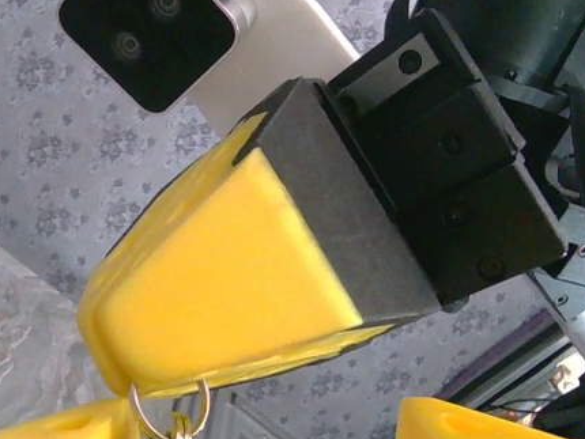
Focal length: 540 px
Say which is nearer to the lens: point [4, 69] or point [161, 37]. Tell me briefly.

The nearer one is point [161, 37].

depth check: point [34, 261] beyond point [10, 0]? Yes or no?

Yes

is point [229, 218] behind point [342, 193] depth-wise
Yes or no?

No

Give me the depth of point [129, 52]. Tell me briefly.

About 13.7 centimetres from the camera.

